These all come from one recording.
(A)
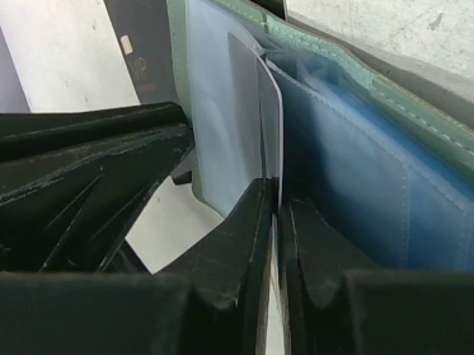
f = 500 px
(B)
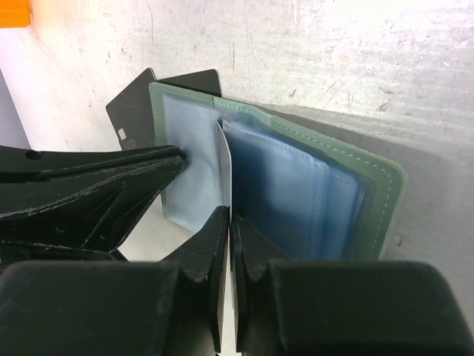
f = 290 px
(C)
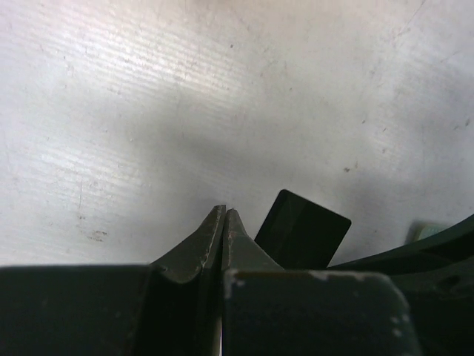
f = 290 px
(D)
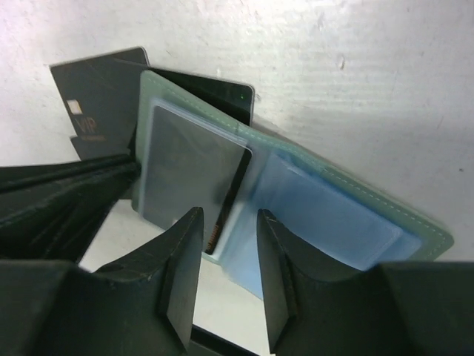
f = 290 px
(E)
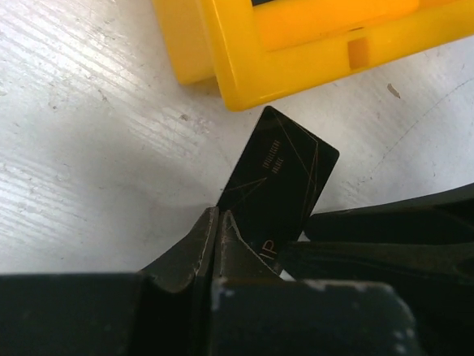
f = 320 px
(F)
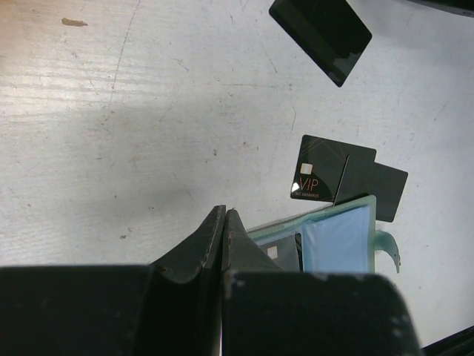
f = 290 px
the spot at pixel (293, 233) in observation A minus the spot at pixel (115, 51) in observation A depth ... -6.8 inches
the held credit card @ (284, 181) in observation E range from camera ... 6.6 inches
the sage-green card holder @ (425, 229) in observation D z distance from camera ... 4.7 inches
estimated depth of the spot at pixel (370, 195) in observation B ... 4.2 inches
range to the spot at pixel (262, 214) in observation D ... 5.2 inches
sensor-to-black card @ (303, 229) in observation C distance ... 6.8 inches
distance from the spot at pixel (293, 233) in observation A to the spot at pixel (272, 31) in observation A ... 2.4 inches
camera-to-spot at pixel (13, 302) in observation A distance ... 1.4 inches
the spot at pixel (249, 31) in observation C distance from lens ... 5.5 inches
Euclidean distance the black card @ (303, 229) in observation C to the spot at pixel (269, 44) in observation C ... 4.1 inches
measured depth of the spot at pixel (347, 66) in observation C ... 6.1 inches
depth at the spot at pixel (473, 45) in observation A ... 3.4 inches
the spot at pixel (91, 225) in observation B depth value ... 6.9 inches
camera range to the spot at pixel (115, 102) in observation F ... 7.0 inches
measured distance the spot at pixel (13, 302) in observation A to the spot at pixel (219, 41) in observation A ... 5.3 inches
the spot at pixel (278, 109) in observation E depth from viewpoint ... 6.2 inches
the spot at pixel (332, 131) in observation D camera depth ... 4.8 inches
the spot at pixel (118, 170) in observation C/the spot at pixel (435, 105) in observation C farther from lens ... The spot at pixel (435, 105) in observation C
